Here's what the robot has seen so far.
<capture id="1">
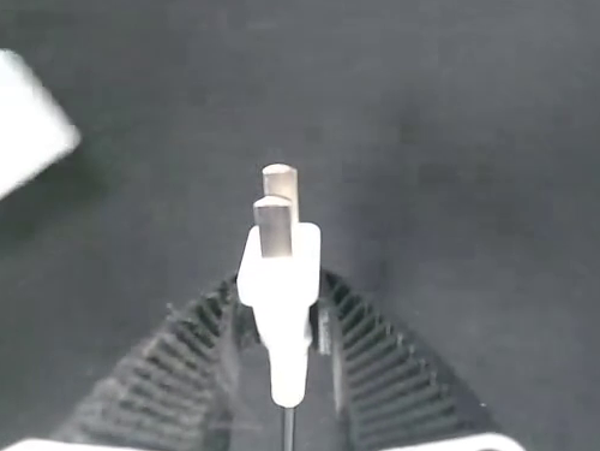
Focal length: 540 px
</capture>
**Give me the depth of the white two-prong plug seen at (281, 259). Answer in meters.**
0.115

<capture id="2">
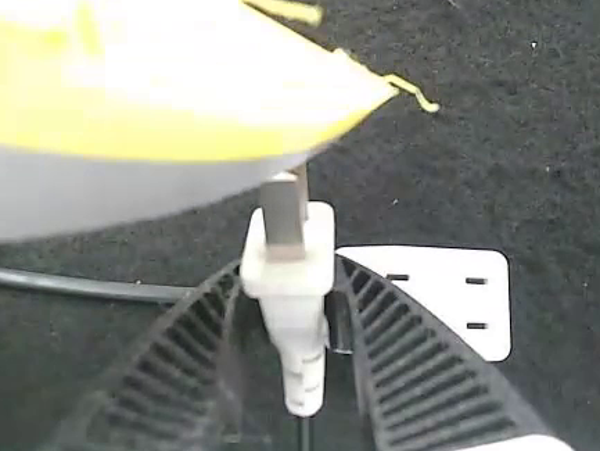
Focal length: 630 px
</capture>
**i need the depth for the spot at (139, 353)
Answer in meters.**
0.099

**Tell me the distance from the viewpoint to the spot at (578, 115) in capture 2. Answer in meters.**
0.202

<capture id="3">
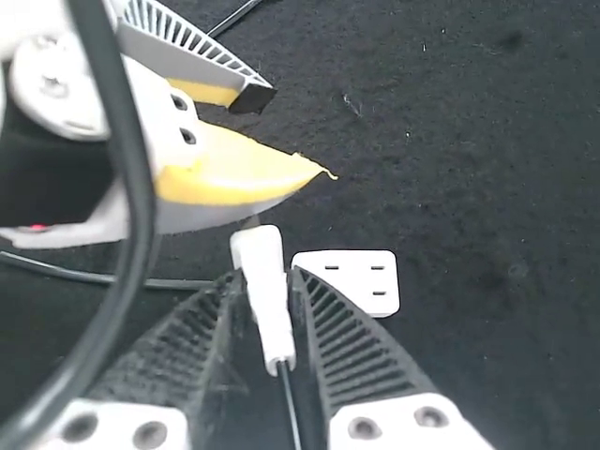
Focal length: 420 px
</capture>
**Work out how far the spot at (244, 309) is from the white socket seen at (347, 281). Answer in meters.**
0.088

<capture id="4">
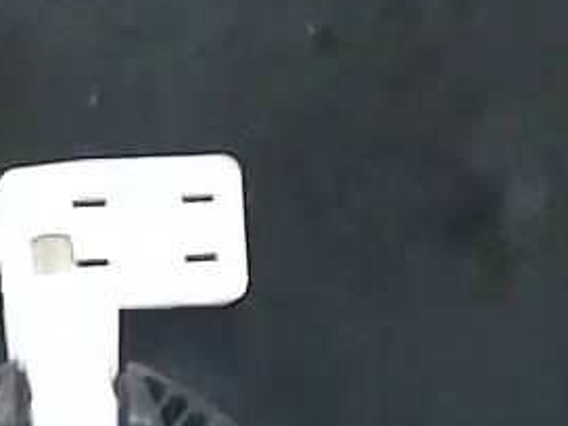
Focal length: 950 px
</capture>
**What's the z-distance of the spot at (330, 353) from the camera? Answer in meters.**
0.210

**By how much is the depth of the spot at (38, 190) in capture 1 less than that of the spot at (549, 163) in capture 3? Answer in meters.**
0.095

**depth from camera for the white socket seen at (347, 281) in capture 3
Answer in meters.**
0.197

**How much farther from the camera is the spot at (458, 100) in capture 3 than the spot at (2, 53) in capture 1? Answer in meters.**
0.122

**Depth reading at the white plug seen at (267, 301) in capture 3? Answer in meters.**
0.117

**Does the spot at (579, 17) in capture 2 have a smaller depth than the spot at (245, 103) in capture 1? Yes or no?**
no

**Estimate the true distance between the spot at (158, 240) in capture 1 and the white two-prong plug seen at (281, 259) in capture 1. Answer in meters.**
0.054

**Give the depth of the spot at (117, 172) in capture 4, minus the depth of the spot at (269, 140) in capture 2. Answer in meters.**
0.115

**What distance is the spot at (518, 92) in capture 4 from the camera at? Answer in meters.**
0.228

